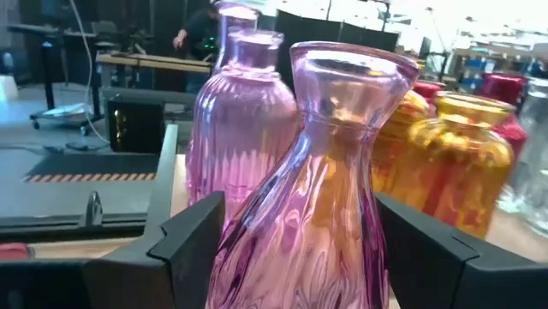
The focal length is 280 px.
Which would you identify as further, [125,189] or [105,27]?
[105,27]

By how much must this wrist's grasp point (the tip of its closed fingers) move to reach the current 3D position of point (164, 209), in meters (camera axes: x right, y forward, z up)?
(-0.071, 0.042, -0.009)

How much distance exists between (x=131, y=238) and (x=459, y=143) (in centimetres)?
39.6

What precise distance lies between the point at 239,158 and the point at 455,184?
0.382ft

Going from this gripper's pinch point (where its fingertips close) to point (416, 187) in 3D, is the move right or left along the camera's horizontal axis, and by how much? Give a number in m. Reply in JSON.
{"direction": "right", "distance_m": 0.070}

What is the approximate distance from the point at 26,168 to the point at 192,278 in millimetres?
2785

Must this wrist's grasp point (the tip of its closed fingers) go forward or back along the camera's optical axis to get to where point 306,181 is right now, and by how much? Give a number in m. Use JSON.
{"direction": "back", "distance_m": 0.022}

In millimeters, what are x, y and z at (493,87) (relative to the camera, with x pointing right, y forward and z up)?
(176, 222, 56)

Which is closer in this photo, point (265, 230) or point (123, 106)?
point (265, 230)

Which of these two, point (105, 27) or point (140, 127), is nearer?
point (140, 127)

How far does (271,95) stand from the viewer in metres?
0.158

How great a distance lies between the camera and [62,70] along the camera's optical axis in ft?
10.358

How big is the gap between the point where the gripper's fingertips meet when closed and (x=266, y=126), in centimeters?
6.1

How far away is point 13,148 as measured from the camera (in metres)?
2.364

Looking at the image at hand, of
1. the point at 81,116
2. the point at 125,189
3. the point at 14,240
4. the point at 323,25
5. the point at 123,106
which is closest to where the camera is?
the point at 14,240

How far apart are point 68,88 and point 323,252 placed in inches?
166.48

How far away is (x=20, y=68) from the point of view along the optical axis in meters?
3.649

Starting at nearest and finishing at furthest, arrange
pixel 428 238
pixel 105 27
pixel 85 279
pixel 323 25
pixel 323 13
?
pixel 85 279 → pixel 428 238 → pixel 105 27 → pixel 323 13 → pixel 323 25

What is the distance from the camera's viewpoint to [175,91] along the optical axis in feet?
10.507

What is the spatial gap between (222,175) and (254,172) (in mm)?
19

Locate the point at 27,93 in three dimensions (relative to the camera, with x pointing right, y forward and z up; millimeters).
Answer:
(-3373, 3731, 856)

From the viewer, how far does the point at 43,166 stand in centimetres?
215.6

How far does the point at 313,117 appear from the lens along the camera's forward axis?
0.088m

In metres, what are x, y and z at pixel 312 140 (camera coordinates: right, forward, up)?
(0.012, 0.089, 0.005)

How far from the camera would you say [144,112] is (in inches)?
100.01

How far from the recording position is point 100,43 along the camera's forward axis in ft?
9.142

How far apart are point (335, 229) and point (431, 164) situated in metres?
0.094
